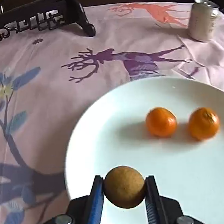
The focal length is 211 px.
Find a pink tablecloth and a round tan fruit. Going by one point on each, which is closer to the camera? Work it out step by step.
Pink tablecloth: at (13, 88), depth ≈ 32.0 cm
Round tan fruit: at (125, 191), depth ≈ 10.8 cm
Compare the depths: 10.8 < 32.0
Closer to the camera: round tan fruit
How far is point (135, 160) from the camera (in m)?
0.241
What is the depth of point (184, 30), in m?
0.454
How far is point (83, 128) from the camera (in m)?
0.239
